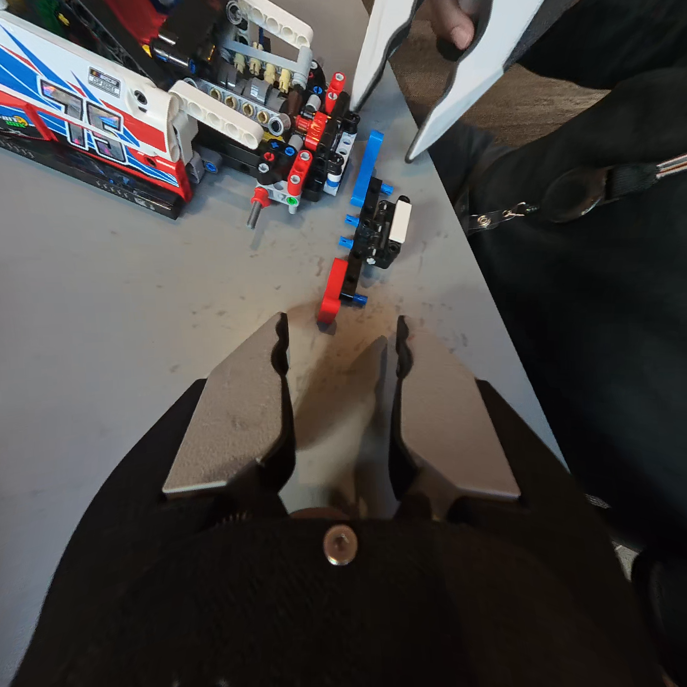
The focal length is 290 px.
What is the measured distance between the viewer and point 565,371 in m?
0.185

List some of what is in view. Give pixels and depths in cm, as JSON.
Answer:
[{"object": "grey table", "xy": [111, 334], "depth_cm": 13.4}]

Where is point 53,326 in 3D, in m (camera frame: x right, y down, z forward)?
(-0.130, -0.008, 0.129)

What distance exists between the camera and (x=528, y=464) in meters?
0.067

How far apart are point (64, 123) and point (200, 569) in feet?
0.583

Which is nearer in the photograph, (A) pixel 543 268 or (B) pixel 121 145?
(B) pixel 121 145

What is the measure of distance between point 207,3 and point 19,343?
0.555ft

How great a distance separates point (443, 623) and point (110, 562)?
2.21 inches

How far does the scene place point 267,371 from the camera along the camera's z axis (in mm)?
94

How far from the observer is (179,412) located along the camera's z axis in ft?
0.260

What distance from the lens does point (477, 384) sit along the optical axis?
0.292 feet

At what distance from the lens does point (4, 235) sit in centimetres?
13.4

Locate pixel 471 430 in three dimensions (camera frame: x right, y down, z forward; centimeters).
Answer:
(3.3, 2.3, 7.5)

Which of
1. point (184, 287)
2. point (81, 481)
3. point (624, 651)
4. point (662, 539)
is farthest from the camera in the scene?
point (662, 539)

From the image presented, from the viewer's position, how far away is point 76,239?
5.53 inches

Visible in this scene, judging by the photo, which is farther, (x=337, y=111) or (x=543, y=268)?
(x=543, y=268)

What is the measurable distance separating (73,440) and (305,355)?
0.341ft

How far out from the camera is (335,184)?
0.164m
